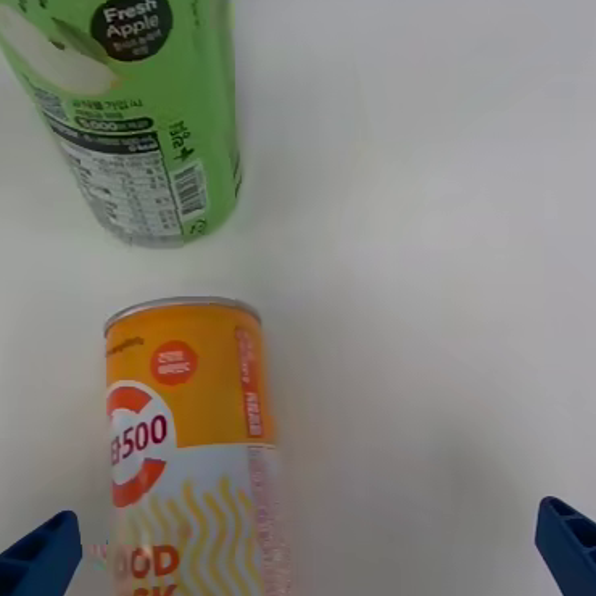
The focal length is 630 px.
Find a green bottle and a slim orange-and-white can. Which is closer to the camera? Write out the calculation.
Green bottle: pixel (120, 33), depth: about 14.1 cm
Slim orange-and-white can: pixel (198, 532), depth: about 17.1 cm
Compare the depths: 14.1 < 17.1
Closer to the camera: green bottle
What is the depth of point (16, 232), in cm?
24.8
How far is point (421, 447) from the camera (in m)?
0.23
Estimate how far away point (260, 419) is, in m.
0.19
